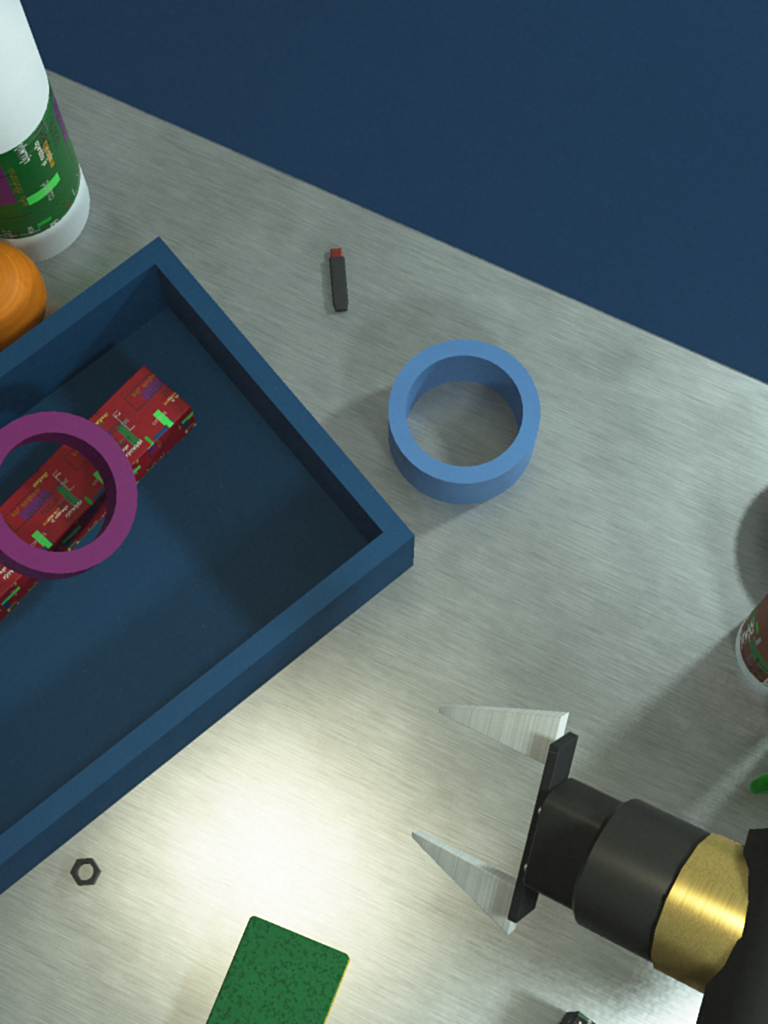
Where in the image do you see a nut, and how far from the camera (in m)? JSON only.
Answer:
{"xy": [79, 865], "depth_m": 1.118}

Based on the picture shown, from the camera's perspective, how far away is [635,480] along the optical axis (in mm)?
1192

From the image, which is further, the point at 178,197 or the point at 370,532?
the point at 178,197

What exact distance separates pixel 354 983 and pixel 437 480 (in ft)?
1.04

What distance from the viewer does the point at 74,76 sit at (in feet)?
7.65

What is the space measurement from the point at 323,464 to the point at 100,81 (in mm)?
1357

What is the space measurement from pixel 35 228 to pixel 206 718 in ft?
1.14

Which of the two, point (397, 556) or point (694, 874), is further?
point (397, 556)

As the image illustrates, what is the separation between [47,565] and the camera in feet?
3.60

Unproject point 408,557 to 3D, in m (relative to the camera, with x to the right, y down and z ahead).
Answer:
(0.016, 0.029, 1.145)

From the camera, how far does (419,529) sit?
1.18 metres

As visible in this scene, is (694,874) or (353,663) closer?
(694,874)

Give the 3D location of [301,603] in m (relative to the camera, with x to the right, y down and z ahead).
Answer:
(-0.050, 0.056, 1.093)

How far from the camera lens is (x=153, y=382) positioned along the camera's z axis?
116.9 centimetres

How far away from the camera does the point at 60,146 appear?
3.752 feet

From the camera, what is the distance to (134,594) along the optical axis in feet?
3.83

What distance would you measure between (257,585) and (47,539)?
138mm

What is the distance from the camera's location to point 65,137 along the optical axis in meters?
1.16
